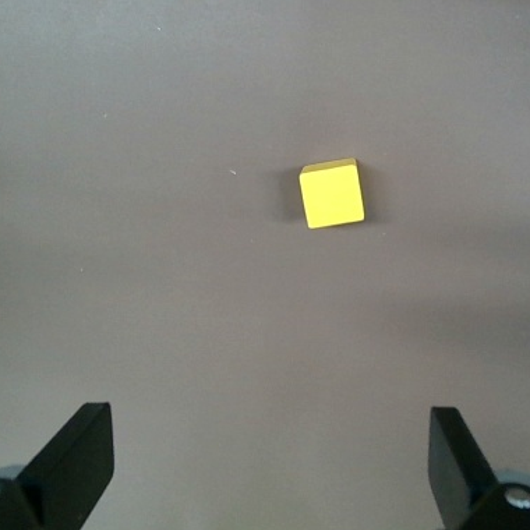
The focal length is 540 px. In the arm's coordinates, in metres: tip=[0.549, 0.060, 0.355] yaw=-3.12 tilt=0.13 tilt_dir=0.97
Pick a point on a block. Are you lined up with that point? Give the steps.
Block: at (331, 186)
Where the gripper would land: (321, 215)
Gap right in the picture ≈ 0.009 m
Gap up in the picture ≈ 0.026 m
Picture right, in the arm's axes = (cos(yaw), sin(yaw)) = (cos(-3.12), sin(-3.12)) = (-1.000, -0.022)
Picture up, in the arm's axes = (-sin(yaw), cos(yaw)) = (0.022, -1.000)
Move = gap right * picture right + gap up * picture up = 0.009 * (-1.000, -0.022) + 0.026 * (0.022, -1.000) = (-0.008, -0.026) m
Goal = tip + move = (0.549, 0.060) + (-0.008, -0.026) = (0.541, 0.034) m
Length of the move = sqrt((-0.008)^2 + (-0.026)^2) = 0.027 m
Lined up (within 0.02 m)? 0.027 >= 0.02, so no
